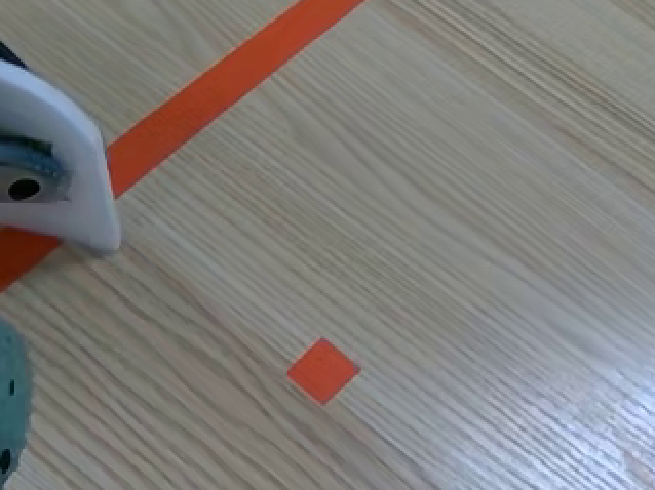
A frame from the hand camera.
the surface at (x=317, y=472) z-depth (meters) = 0.29
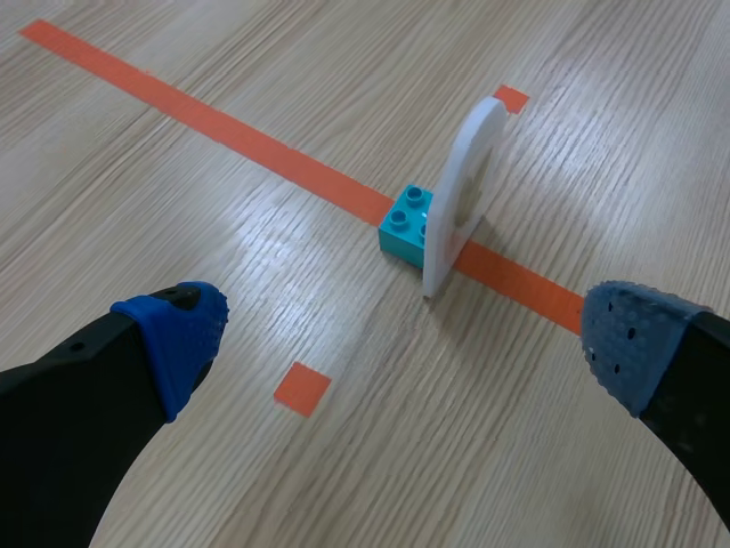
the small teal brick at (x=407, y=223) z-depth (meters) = 0.21
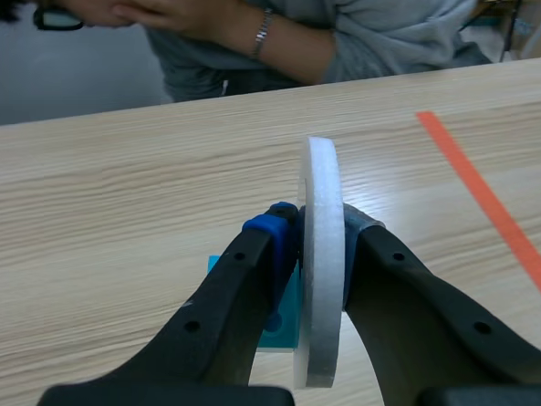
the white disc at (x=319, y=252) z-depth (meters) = 0.11
